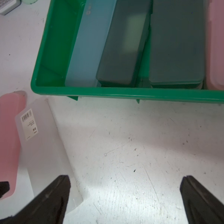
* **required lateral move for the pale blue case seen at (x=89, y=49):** left
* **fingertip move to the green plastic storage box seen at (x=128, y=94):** 0.00 metres left; 0.03 metres up; 0.10 metres forward
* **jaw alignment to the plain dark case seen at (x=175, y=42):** 0.06 metres right; 0.09 metres up
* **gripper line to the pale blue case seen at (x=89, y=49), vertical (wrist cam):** 0.08 metres up
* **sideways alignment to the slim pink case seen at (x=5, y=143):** 0.28 metres left
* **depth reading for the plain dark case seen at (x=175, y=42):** 0.18 metres
